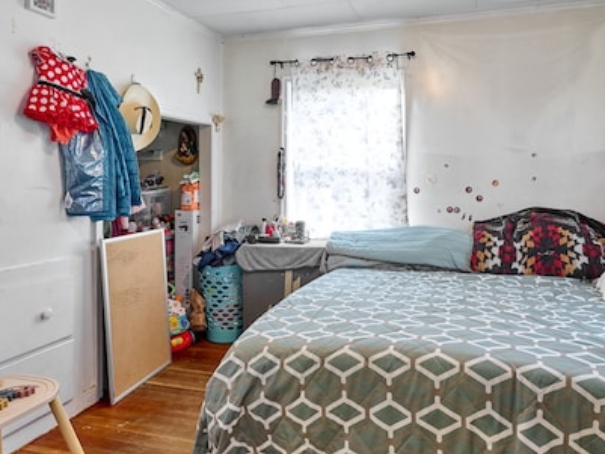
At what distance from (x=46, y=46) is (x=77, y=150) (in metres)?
0.52

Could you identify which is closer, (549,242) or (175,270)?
(549,242)

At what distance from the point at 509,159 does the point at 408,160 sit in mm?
717

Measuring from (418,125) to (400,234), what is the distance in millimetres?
886

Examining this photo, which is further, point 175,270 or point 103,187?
point 175,270

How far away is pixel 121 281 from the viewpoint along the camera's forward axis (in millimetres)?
3138

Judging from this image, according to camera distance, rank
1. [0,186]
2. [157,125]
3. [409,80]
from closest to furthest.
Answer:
[0,186]
[157,125]
[409,80]

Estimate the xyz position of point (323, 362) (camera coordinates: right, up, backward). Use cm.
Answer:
(7, -47, -181)

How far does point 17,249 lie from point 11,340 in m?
0.43

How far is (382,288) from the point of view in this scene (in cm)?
284

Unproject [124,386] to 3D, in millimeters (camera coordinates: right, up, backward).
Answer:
(-1051, -945, -3039)

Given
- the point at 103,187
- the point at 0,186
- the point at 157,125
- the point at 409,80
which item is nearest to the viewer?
the point at 0,186

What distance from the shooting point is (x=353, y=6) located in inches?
150

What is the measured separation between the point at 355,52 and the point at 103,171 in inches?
90.1

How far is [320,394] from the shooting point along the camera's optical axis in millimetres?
1794

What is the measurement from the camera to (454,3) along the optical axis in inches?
148

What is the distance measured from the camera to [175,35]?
3.88 m

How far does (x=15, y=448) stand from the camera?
94.1 inches

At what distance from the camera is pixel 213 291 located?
13.4 ft

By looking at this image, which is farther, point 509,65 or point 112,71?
point 509,65

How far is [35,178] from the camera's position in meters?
2.59

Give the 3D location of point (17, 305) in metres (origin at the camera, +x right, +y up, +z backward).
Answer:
(-1.35, -0.37, -2.44)

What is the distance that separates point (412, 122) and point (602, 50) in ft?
4.32
